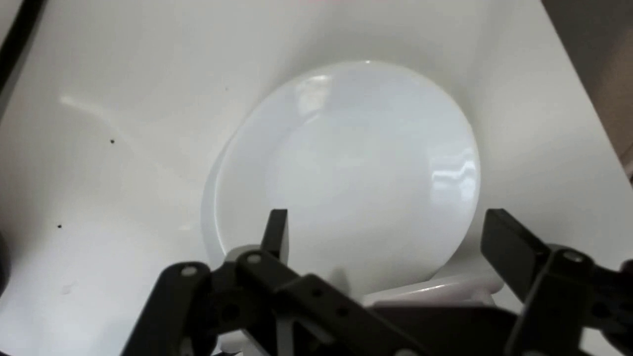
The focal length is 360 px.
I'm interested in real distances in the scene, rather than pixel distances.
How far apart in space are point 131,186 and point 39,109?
0.06 meters

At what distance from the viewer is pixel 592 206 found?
0.940 feet

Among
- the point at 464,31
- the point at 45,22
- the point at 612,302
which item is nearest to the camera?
the point at 612,302

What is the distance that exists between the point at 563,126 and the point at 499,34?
0.283 feet

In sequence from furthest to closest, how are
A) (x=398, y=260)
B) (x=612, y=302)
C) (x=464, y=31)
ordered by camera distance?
(x=398, y=260) > (x=464, y=31) > (x=612, y=302)

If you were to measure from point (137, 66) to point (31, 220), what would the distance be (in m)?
0.11

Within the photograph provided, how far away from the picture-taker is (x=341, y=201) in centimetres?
23.8

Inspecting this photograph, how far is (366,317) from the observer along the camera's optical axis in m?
0.08

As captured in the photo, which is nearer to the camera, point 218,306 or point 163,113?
point 218,306

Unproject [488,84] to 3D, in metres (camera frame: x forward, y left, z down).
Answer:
(0.236, -0.110, -0.062)

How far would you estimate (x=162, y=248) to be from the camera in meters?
0.23

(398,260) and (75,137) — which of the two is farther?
(398,260)

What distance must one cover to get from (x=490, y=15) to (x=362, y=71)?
0.09m

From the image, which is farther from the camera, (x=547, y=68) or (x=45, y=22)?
(x=547, y=68)

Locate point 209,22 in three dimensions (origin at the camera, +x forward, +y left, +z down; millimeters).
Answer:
(194, 58, -84)

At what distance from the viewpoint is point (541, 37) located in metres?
0.23

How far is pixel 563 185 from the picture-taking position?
0.900 feet

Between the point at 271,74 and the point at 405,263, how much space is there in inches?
6.08

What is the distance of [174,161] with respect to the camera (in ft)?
0.70

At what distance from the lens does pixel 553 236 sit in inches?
11.33

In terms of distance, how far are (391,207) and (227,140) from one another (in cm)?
11.6

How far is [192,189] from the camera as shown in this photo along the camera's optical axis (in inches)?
8.70

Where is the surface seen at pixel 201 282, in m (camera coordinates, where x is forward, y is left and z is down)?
(0.102, 0.033, 0.029)
